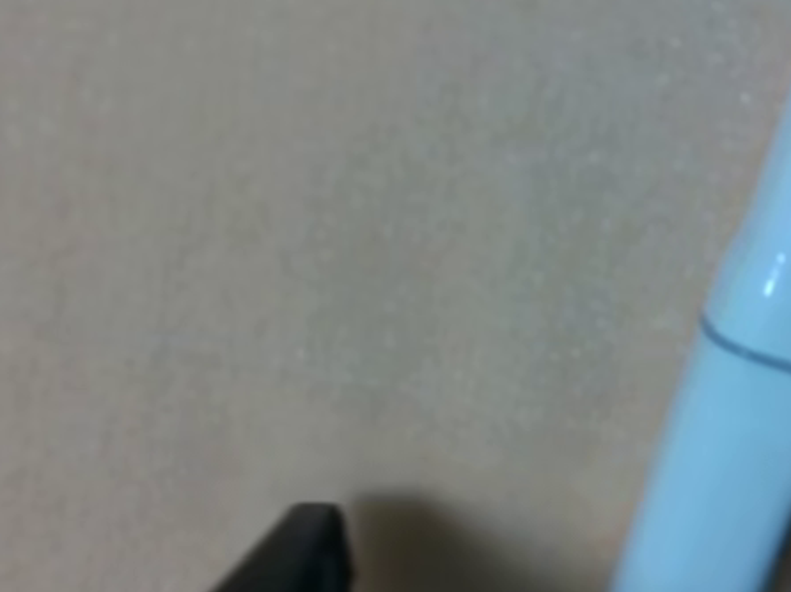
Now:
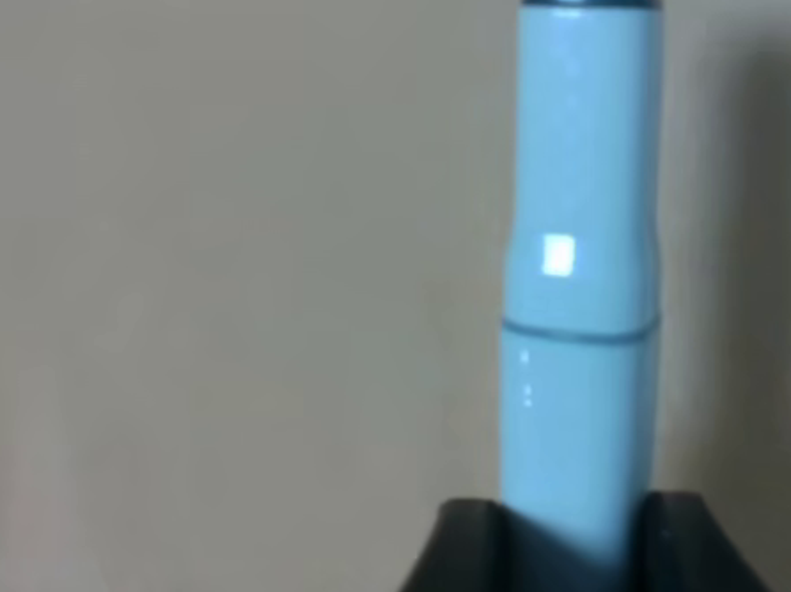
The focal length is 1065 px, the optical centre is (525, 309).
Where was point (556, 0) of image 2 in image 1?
moved
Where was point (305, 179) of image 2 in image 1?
[122, 27]
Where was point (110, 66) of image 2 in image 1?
out of view
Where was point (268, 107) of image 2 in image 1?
out of view
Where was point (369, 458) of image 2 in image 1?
[207, 447]
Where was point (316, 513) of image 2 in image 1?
[128, 526]
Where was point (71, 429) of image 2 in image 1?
out of view
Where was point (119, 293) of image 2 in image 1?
out of view
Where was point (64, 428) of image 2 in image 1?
out of view
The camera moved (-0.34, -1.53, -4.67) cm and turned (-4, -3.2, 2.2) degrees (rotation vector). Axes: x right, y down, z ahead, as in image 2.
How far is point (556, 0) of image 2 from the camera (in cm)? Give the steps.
Match in image 1: it moved, so can't triangulate
Depth ≈ 9.7 cm
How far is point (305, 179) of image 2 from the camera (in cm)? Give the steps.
Match in image 1: (122, 27)
Lens distortion: small
With the camera's turn undone = (122, 27) rotated by (4, 3.2, -2.2) degrees = (169, -33)
Shift in y = -33 - 179 = -212 px
Pixels from centre = -33 - 309 = -342 px
Depth = (focal length · move down - pixels from centre · move ahead) / shift = (1065 · (-1.53) - (-342) · (-4.67)) / (-212) = (-1629.45 - 1597.14) / (-212) = -3226.59 / (-212) = 15.2 cm
